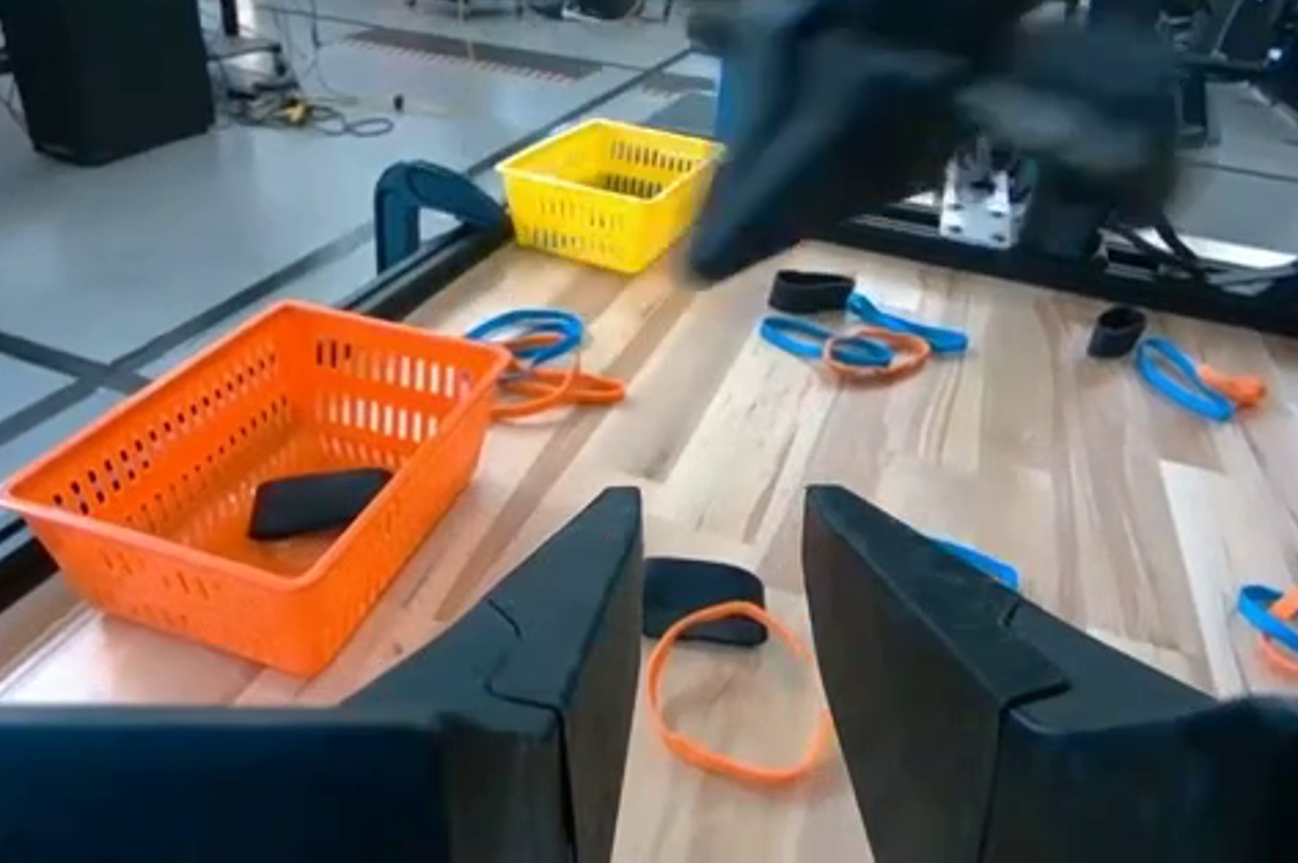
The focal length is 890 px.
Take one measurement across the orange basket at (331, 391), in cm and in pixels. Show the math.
Real span ~ 14.8 cm
Edges: (132, 617), (364, 317)
Span in pixels = sqrt((364 - 132)**2 + (617 - 317)**2) = 379 px
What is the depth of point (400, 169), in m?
0.605
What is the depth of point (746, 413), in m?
0.455
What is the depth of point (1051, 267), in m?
0.625
